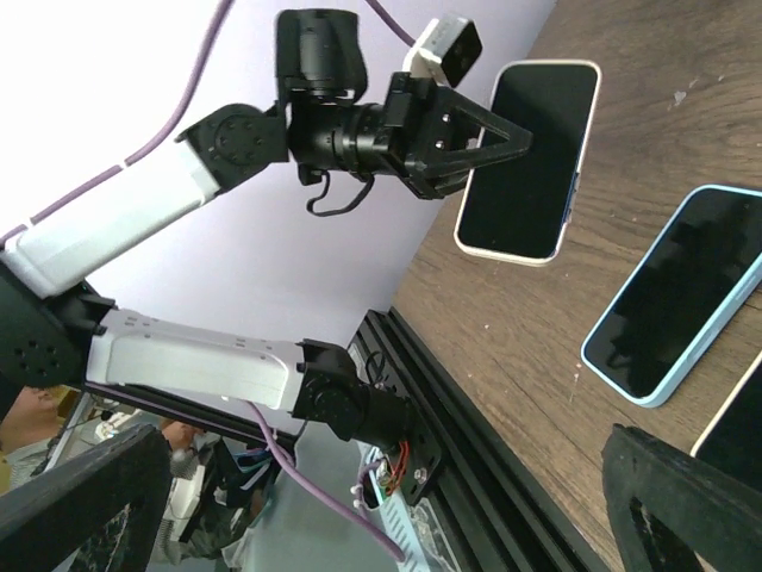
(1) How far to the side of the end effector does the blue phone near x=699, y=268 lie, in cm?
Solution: right: 20.3 cm
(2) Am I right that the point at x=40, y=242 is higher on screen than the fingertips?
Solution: yes
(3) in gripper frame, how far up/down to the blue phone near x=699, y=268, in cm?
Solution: down: 4.4 cm
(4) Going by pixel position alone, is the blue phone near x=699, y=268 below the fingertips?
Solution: no
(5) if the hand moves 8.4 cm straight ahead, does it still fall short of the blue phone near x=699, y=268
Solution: yes
